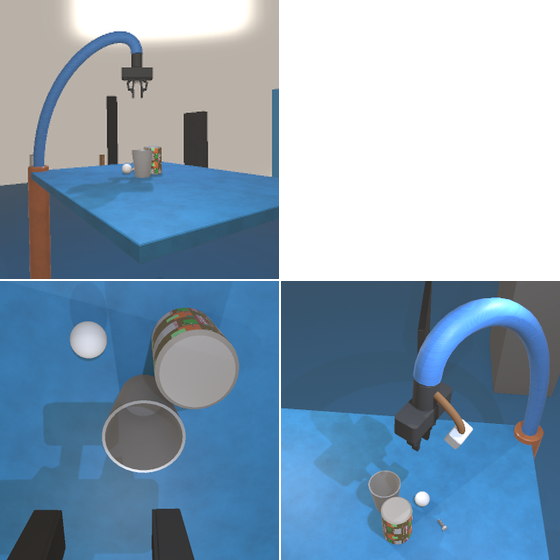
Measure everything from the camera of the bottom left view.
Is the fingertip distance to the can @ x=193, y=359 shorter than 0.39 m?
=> yes
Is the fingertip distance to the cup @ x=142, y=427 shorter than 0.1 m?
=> no
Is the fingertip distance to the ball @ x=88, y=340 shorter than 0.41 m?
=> yes
